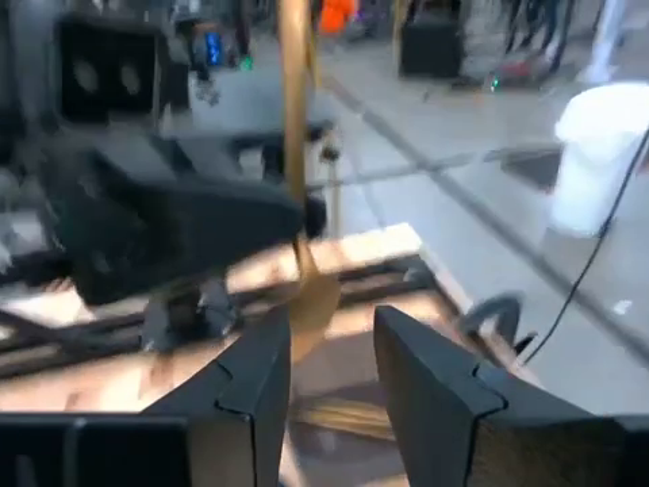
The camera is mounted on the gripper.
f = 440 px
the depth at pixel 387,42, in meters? 5.913
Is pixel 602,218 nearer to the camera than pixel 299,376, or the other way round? pixel 299,376
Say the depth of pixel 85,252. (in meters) 0.143
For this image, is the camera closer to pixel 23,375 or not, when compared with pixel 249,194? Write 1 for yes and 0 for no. 0
